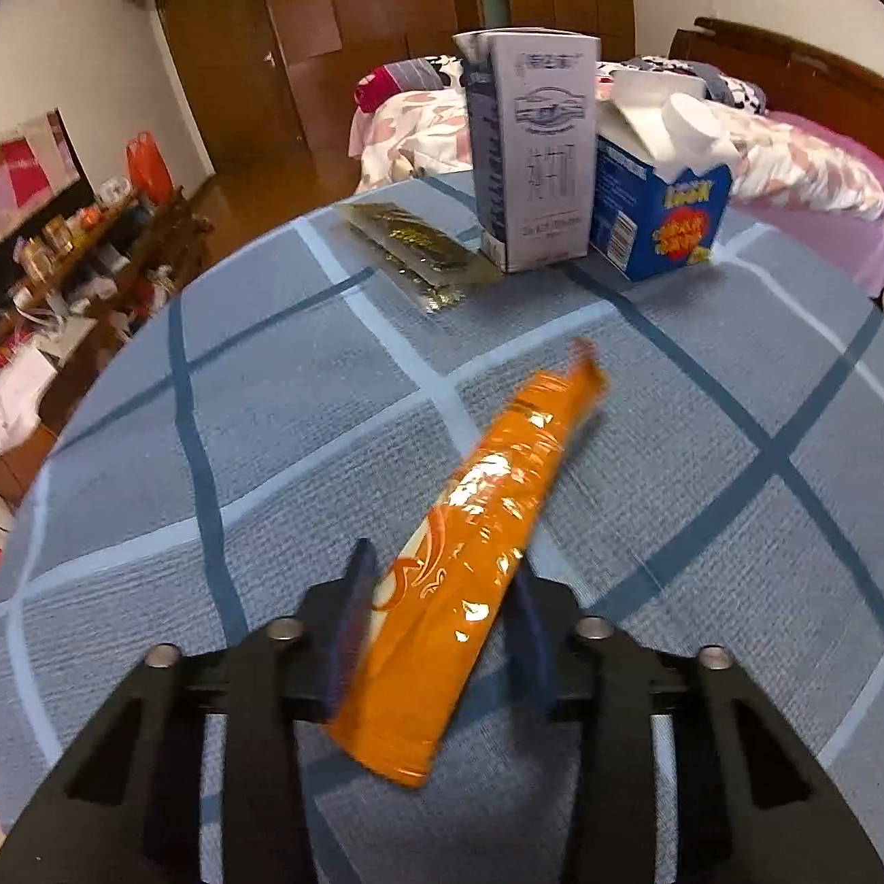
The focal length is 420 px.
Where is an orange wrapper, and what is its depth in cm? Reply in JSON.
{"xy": [472, 545], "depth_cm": 10.9}
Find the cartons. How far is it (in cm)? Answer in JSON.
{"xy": [533, 137], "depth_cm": 14.5}
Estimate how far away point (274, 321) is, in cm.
21.1
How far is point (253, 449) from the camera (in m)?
0.165
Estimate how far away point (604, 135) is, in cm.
14.7
